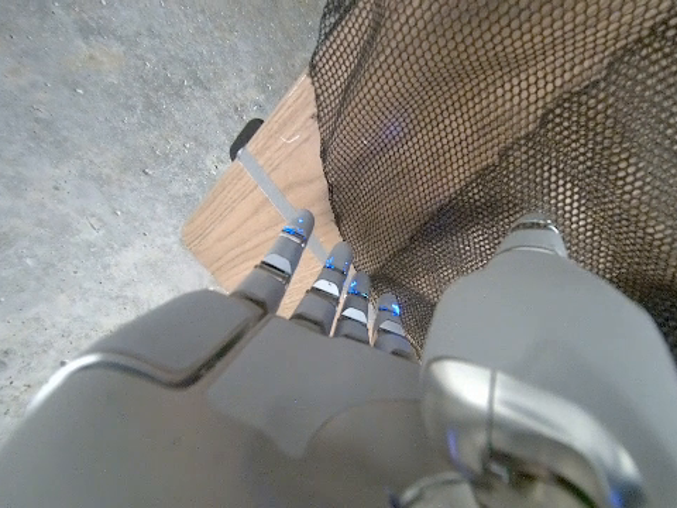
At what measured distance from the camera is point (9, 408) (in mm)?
929

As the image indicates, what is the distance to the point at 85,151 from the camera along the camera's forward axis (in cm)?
86.9

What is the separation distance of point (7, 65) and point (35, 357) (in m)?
0.667

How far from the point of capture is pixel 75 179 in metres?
0.875

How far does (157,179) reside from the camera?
892 millimetres

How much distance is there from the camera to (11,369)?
917 millimetres

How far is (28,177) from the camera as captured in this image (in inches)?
34.02

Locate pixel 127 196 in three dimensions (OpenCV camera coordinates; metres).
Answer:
(-0.544, -0.136, 0.890)

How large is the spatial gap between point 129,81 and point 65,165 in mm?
252

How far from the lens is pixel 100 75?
852mm

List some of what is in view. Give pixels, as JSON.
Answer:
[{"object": "netting", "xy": [550, 127]}]

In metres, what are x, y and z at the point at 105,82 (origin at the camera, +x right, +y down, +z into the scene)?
(-0.568, -0.389, 0.855)

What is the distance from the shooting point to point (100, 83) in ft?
2.804
